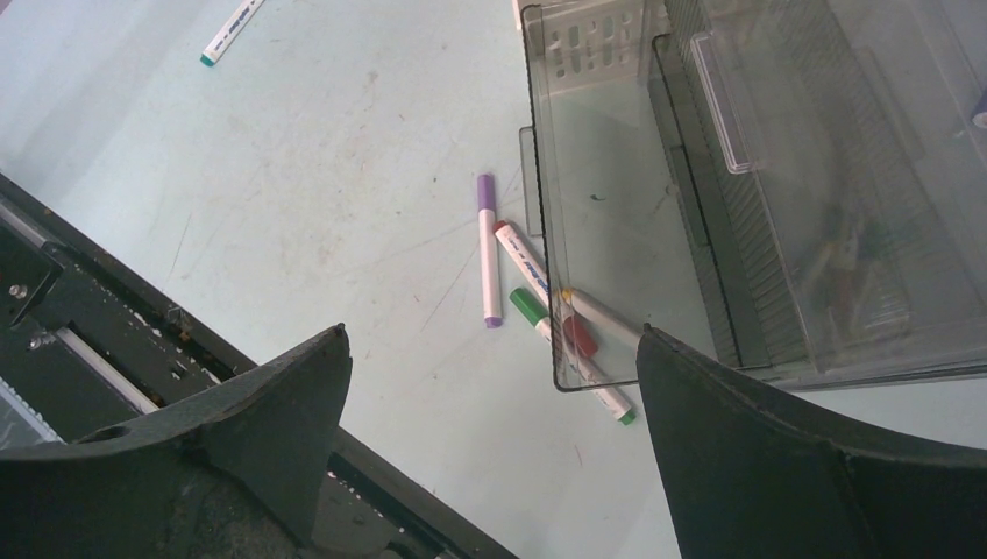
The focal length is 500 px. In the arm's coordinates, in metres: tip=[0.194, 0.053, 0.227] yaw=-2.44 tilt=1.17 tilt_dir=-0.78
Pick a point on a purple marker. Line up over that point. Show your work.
Purple marker: pixel (488, 250)
Where the gripper would land: (560, 382)
Offset right in the picture ≈ -0.050 m
Offset up in the picture ≈ 0.099 m
Picture right, in the arm's axes = (cos(yaw), sin(yaw)) = (cos(-2.44), sin(-2.44)) = (-0.764, -0.645)
Picture up, in the arm's axes = (-sin(yaw), cos(yaw)) = (0.645, -0.764)
Move = offset right * picture right + offset up * picture up = -0.050 * (-0.764, -0.645) + 0.099 * (0.645, -0.764) = (0.102, -0.043) m
Target = tip + move = (0.194, 0.053) + (0.102, -0.043) = (0.296, 0.010) m
Distance to move = sqrt(0.102^2 + (-0.043)^2) = 0.111 m
Already lined up (within 0.02 m)? 0.111 >= 0.02, so no
